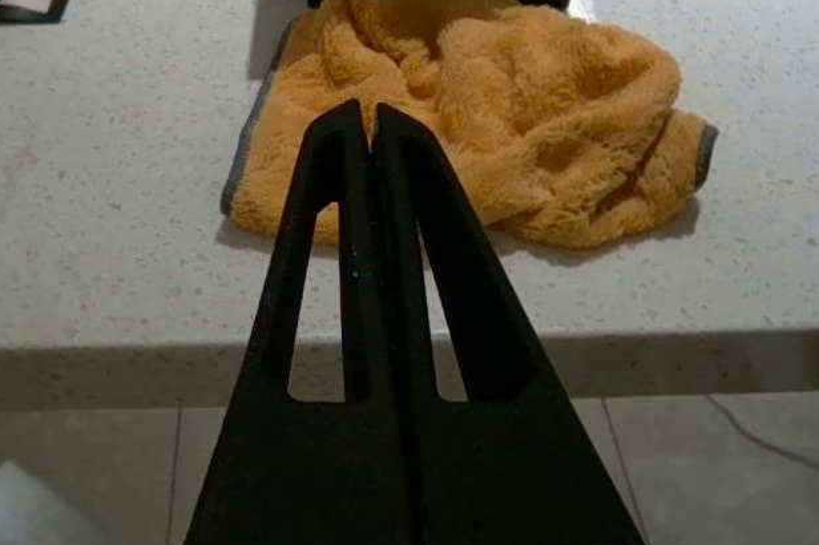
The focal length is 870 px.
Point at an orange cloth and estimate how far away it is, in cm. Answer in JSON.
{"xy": [537, 87], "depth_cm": 35.2}
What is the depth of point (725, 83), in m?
0.396
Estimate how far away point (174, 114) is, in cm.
39.0
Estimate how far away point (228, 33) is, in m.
0.436
